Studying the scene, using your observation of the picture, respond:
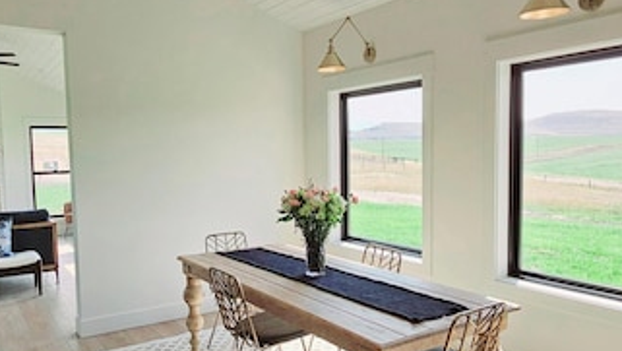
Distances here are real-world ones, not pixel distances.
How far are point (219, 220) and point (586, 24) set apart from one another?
119 inches

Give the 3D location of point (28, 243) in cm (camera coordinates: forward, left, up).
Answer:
(525, 304, -73)

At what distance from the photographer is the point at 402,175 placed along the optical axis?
415 centimetres

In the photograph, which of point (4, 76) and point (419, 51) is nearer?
point (419, 51)

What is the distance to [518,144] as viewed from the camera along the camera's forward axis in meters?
3.28

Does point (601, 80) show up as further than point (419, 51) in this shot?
No

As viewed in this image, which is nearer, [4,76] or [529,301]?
[529,301]

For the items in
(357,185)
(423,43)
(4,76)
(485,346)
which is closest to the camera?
(485,346)

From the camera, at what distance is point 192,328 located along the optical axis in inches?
130

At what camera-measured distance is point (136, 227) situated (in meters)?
4.00

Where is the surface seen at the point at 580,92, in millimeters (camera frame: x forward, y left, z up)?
(3026, -1526, 468)

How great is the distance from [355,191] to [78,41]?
2.60 metres

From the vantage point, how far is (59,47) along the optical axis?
20.7 ft

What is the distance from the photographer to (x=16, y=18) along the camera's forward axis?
135 inches

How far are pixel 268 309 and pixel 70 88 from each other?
2.33m

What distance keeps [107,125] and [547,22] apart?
302 cm

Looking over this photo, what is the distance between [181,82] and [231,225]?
1309mm

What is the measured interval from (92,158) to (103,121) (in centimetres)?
29

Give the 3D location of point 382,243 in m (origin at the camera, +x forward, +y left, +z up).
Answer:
(4.38, -0.60, -0.59)

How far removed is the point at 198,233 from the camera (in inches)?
170

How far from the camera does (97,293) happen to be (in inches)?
151

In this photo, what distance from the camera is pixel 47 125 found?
27.8 ft

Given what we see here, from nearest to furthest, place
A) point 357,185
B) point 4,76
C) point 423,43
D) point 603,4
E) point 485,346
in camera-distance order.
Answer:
point 485,346, point 603,4, point 423,43, point 357,185, point 4,76
